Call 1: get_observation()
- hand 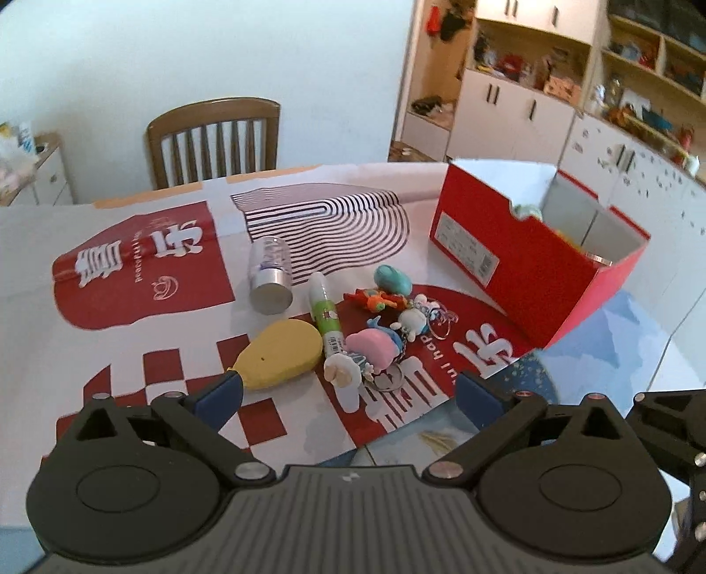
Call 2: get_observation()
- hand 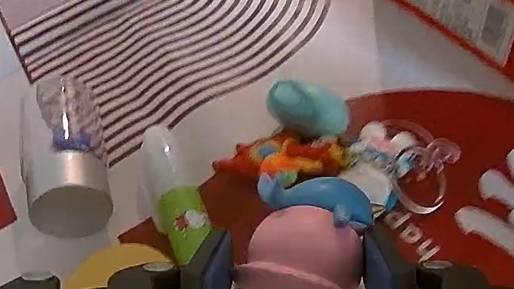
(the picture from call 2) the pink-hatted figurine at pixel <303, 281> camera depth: 13.5 centimeters
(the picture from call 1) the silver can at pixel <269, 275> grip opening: 3.8 centimeters
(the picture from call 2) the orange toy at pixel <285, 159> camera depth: 23.2 centimeters
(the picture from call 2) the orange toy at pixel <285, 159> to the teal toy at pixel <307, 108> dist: 2.7 centimeters
